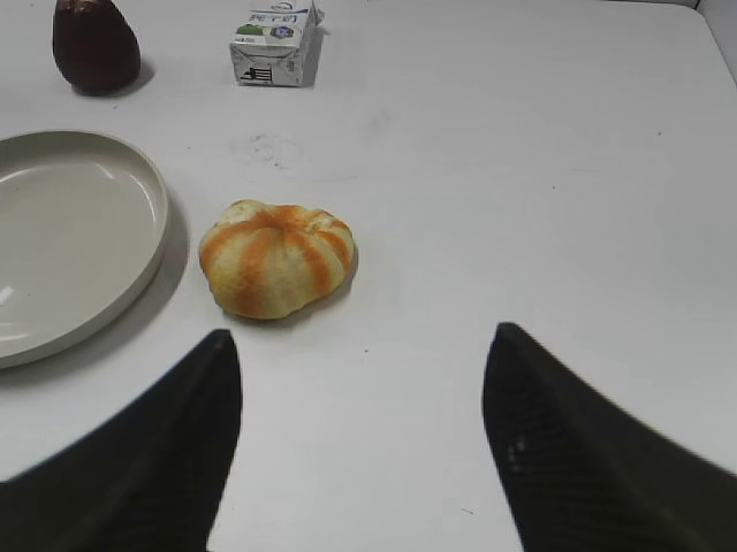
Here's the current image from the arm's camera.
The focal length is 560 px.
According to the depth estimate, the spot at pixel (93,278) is 42 centimeters from the camera.
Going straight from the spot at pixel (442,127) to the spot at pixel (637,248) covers 20 centimeters.
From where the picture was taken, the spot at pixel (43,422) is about 36 centimeters away.
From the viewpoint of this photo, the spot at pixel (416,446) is 34 centimeters away.
